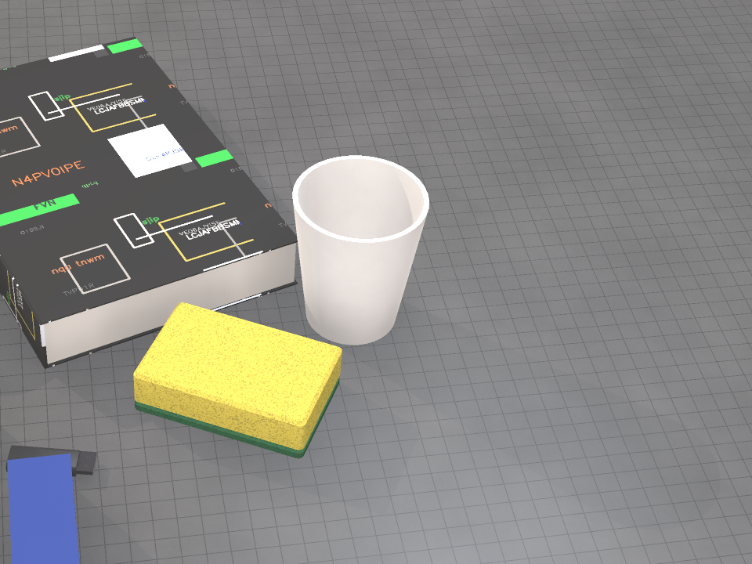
[request] How far away from the viewer does pixel column 383, row 533 sit? Tell me briefly.
[reply] 816 millimeters from the camera.
[request] How far away does the cup at column 355, row 269 sit from the point where this was shot? Tell me briefly.
[reply] 867 millimeters or so.
[request] Give me the depth of the sponge at column 238, row 379. Tell me briefly.
[reply] Its depth is about 851 millimeters.
[request] Camera distance of pixel column 644, row 236? Tell me briefly.
[reply] Its depth is about 1015 millimeters.
[request] Pixel column 255, row 152 is how far from the camera? Tell me briefly.
[reply] I'd say 1050 millimeters.
[request] For this image, determine the depth of pixel column 563, row 196. Tell me briefly.
[reply] It's about 1040 millimeters away.
